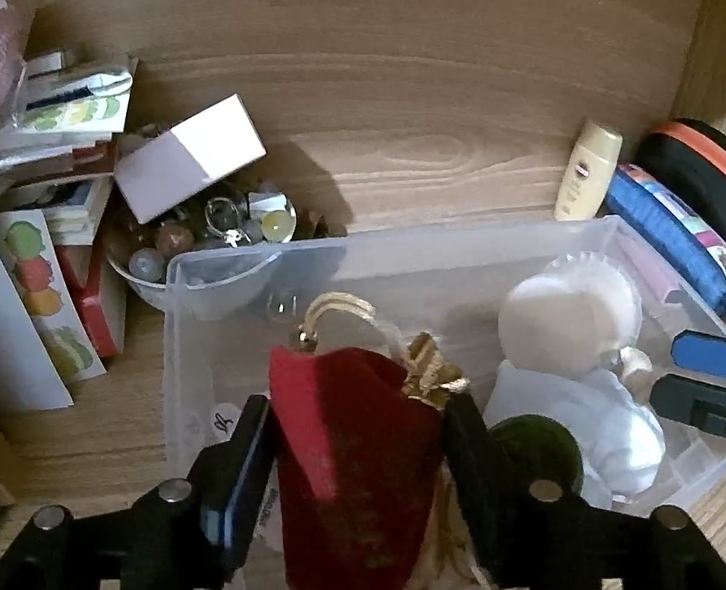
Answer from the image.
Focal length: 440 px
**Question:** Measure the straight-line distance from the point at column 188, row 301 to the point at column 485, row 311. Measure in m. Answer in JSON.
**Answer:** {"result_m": 0.178}

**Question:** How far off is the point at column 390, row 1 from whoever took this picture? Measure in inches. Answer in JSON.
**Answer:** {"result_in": 9.1}

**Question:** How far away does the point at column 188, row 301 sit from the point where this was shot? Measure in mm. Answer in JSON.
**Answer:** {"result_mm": 170}

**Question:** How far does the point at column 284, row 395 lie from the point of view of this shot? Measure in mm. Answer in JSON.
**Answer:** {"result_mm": 104}

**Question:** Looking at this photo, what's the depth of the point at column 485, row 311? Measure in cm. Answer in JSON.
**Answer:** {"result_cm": 27.0}

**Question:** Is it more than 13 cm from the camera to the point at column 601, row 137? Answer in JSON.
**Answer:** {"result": true}

